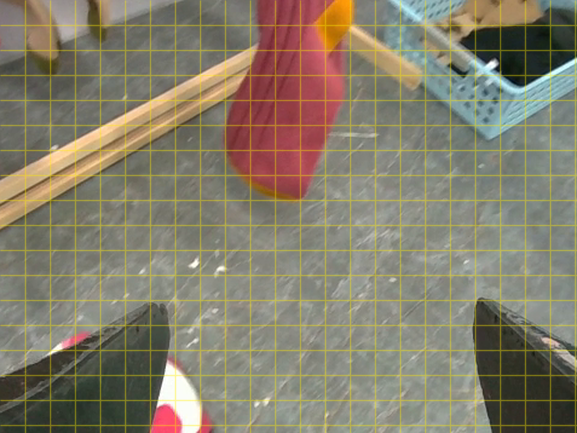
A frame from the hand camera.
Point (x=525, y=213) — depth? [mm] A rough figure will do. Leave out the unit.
542

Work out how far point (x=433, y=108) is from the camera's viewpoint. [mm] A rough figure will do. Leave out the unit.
629

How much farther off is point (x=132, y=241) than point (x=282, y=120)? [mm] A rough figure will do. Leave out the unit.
149

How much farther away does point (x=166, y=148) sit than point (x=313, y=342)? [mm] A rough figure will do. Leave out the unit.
120

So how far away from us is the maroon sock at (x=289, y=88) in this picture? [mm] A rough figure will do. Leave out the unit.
331

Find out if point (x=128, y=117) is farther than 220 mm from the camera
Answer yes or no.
Yes

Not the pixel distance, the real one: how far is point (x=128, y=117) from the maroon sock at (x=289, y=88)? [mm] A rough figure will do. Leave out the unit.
252

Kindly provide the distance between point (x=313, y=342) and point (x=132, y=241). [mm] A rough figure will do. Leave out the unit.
193

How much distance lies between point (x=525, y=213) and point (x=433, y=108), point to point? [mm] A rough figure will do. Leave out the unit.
172

